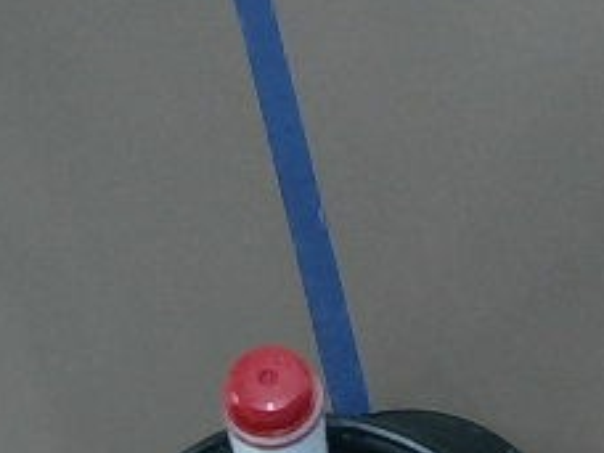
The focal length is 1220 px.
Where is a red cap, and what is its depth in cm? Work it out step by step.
Position in the image: (271, 398)
Edge pixels: (223, 394), (319, 394)
Size in the image = 319 - 223 = 96 px
Actual size ~ 1.5 cm
Distance from the camera = focal length * actual size / size in the image = 1220 * 1.5 / 96 = 19.1 cm
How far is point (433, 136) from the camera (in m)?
0.313
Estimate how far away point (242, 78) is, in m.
0.324
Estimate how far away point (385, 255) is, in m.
0.314
